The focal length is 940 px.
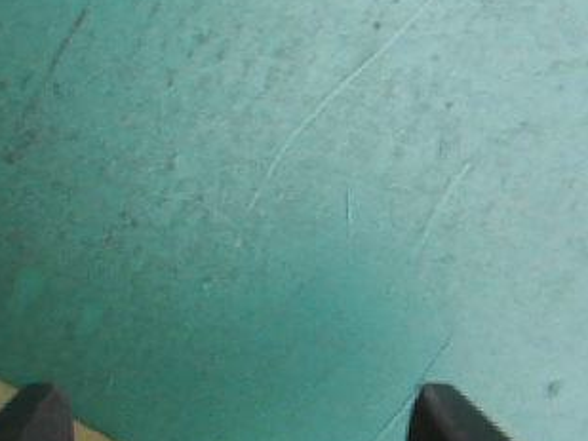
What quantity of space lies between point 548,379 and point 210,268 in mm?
101

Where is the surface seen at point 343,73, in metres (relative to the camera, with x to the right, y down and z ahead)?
(0.014, -0.043, 0.277)

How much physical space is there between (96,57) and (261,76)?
5.0cm

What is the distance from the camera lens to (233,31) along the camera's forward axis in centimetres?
27.8

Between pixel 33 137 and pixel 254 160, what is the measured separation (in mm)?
68

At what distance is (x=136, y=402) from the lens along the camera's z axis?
27.8 centimetres

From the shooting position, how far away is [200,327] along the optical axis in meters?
0.28

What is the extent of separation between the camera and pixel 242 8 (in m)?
0.28

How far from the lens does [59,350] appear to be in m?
0.28

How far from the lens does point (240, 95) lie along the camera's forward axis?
278mm

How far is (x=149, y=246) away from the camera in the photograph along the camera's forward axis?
0.28 m

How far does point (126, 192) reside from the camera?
27.9cm

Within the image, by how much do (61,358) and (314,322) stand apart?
0.251ft

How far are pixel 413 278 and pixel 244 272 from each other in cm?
4.9

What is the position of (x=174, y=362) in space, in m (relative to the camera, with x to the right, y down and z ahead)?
(-0.036, 0.042, 0.278)

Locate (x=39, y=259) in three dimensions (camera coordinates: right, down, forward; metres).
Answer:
(-0.077, 0.012, 0.279)

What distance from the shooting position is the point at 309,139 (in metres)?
0.28

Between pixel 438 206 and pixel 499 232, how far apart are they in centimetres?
1.9
